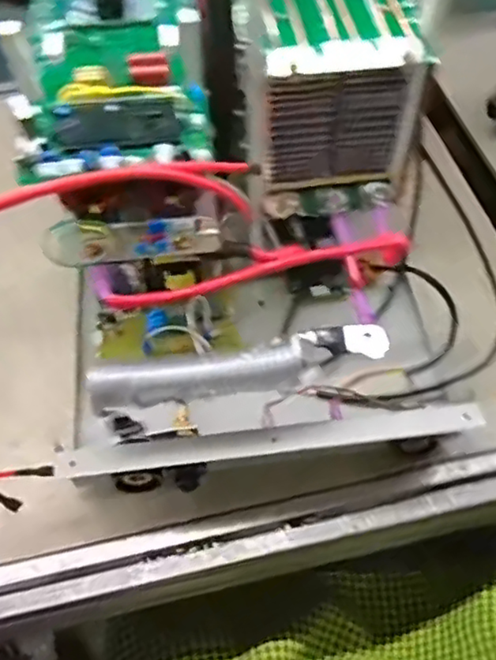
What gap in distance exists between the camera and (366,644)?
2.127 feet

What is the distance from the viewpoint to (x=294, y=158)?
0.532m

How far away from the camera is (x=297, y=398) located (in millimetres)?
531

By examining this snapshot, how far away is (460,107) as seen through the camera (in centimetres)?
82.6

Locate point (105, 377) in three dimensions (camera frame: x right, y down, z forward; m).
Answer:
(-0.094, 0.032, 0.420)

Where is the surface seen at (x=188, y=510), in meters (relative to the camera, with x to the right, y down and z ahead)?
(-0.050, 0.152, 0.531)

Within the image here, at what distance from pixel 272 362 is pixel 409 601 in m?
0.385

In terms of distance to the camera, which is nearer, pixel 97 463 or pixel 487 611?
pixel 97 463

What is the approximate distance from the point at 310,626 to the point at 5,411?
37.4 cm

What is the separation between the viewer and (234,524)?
1.712 ft

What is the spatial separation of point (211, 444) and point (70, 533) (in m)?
0.146

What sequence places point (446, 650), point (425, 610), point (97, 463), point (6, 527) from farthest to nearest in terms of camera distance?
1. point (425, 610)
2. point (446, 650)
3. point (6, 527)
4. point (97, 463)

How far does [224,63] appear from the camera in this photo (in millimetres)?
477

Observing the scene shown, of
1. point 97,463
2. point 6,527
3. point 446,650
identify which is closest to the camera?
point 97,463

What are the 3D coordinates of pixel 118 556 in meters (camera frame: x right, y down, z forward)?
(-0.103, 0.180, 0.503)

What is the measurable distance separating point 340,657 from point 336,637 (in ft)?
0.078

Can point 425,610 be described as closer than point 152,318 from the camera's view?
No

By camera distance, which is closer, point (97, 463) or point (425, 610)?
point (97, 463)

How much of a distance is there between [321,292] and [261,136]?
0.163 metres

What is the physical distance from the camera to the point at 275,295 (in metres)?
0.614

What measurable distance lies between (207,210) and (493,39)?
561 mm

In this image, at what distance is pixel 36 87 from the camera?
439 mm

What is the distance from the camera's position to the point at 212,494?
539 mm
